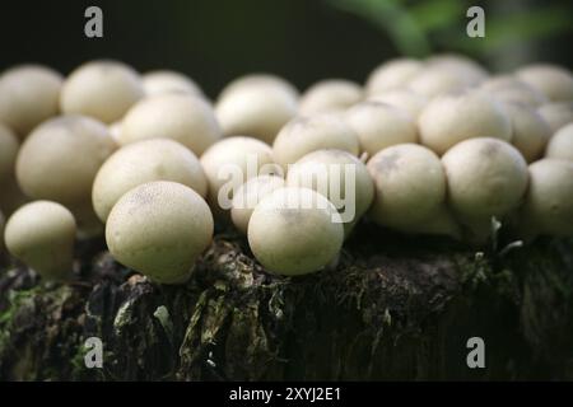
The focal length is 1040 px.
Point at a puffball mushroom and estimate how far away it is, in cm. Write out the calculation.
Position in the image: (65, 163)
Edges: (56, 201), (77, 116)
Span in pixels = √((77 − 56)² + (201 − 116)²) = 88 px
True span ≈ 2.3 cm
Depth = focal length × true span ÷ span in pixels = 1040 × 2.3 ÷ 88 = 27.2 cm
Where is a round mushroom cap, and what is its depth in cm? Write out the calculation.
Position in the image: (145, 171)
Edges: (93, 186), (196, 158)
Span in pixels = √((196 − 93)² + (186 − 158)²) = 107 px
True span ≈ 2.7 cm
Depth = focal length × true span ÷ span in pixels = 1040 × 2.7 ÷ 107 = 26.2 cm
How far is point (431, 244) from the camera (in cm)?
27.7
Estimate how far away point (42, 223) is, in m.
0.262
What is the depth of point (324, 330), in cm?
25.5
